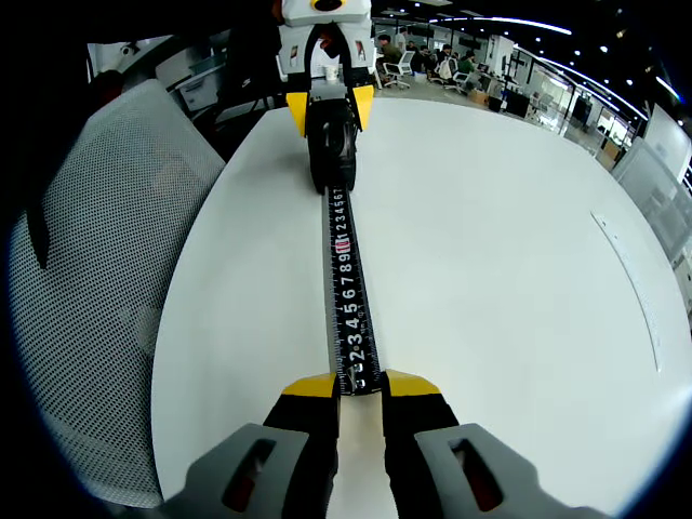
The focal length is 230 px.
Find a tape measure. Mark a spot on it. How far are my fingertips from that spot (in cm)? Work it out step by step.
Where the fingertips would meet: at (360, 370), depth ≈ 12.5 cm
Tape measure: at (351, 324), depth ≈ 13.2 cm
Forward = object depth - fingertip depth = 13.2 - 12.5 = 0.7 cm
Right of the fingertips ≈ -0.5 cm
Down from the fingertips ≈ -2.7 cm
Total distance = √(forward² + right² + down²) = √(0.7² + (-0.5)² + (-2.7)²) = 2.8 cm
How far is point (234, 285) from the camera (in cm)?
16.4
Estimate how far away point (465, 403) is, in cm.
11.0
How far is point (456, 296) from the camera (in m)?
0.15
